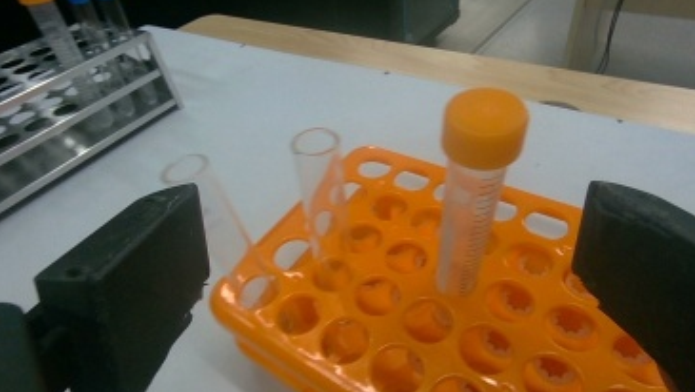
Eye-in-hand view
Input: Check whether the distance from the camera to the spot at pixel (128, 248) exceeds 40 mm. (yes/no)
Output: yes
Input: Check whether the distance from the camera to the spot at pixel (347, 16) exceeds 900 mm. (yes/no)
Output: yes
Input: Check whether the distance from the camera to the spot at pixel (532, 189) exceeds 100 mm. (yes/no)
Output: yes
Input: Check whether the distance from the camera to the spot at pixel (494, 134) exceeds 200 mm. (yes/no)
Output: no
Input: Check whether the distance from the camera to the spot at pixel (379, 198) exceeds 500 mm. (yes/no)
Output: no
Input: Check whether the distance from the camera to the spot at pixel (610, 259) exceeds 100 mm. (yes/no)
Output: no
